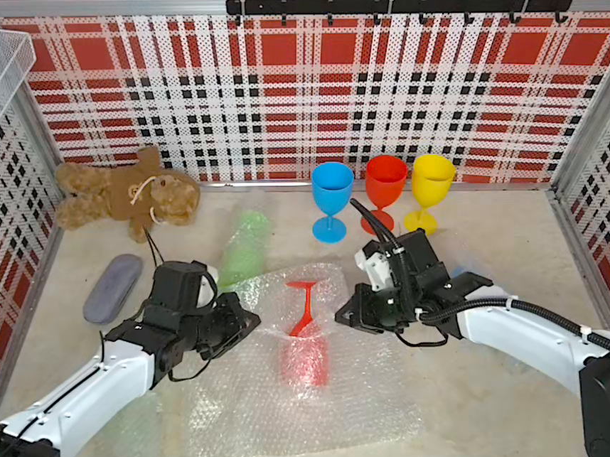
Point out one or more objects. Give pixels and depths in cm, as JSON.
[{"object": "blue wine glass", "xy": [329, 229], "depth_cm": 114.6}, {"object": "wrapped pale green glass", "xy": [136, 436], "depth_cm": 78.7}]
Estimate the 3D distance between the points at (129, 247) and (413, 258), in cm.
67.4
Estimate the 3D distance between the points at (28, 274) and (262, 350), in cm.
55.3
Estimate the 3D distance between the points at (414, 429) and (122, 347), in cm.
49.0
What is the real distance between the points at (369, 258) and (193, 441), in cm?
40.5
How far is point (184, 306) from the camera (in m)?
0.70
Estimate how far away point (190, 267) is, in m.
0.72
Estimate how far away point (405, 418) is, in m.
0.84
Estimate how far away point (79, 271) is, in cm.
107.5
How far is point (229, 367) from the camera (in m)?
0.90
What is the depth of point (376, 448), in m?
0.83
